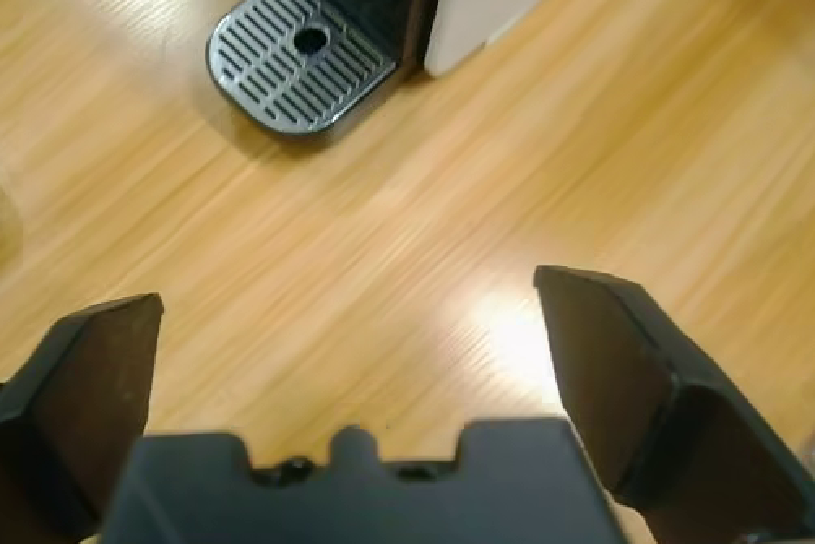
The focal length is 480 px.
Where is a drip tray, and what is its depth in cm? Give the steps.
Location: (289, 59)
Edges: (233, 11), (348, 111)
Apparent size = sqrt((348 - 233)^2 + (111 - 11)^2) = 152 px
Actual size: about 8.2 cm
Distance from the camera = focal length * actual size / apparent size = 480 * 8.2 / 152 = 25.9 cm
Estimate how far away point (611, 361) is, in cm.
8.9
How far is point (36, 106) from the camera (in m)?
0.267
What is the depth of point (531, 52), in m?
0.280
